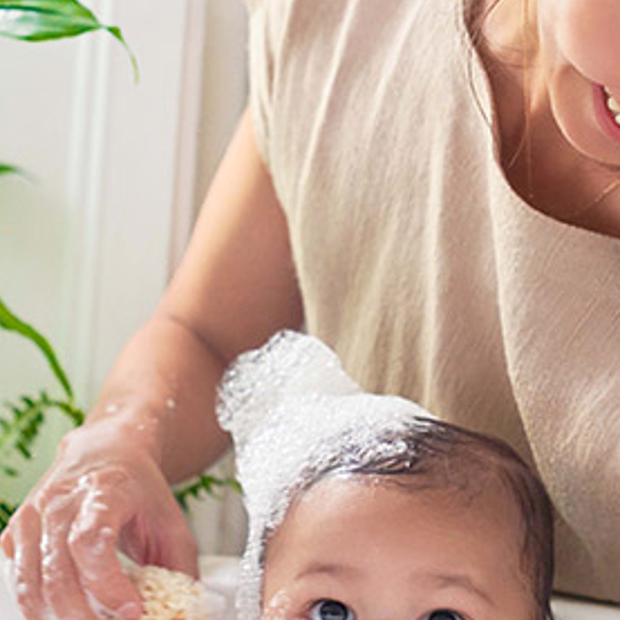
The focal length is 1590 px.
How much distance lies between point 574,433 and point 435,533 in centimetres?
13

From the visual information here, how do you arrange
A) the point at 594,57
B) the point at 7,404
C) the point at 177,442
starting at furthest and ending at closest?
the point at 7,404
the point at 177,442
the point at 594,57

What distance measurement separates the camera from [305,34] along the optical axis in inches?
49.0

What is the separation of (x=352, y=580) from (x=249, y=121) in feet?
1.51

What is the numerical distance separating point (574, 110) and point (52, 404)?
0.68 meters

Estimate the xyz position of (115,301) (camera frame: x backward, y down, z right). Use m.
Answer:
(-1.61, -0.01, -0.19)

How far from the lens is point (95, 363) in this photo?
1607 millimetres

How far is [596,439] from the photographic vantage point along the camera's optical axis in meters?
1.07

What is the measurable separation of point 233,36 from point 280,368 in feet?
1.56

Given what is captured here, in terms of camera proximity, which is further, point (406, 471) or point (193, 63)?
point (193, 63)

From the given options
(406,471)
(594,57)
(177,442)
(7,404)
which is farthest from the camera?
(7,404)

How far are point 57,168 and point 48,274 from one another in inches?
4.1

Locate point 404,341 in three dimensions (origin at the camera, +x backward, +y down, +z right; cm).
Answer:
(-120, 2, 7)

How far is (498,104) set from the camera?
1.12 metres

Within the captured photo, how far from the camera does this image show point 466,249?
1141 mm

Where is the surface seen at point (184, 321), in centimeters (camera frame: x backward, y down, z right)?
(-131, 1, -10)

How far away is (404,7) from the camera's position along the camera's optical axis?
1.20 m

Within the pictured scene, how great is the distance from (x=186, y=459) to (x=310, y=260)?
7.2 inches

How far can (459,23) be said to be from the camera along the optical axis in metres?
1.14

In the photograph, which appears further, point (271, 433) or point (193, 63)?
point (193, 63)

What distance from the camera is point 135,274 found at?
1607 mm

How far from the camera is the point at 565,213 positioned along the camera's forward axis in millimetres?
1088

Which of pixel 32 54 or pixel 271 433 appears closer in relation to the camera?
pixel 271 433
